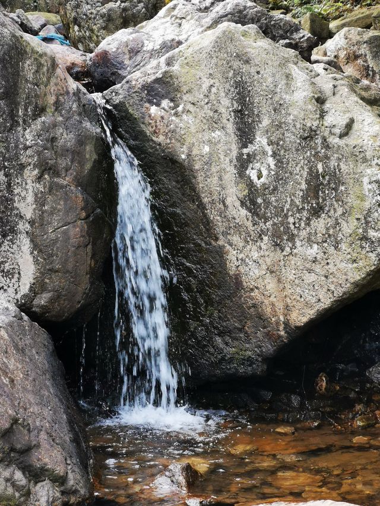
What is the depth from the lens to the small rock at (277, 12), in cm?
1071.1
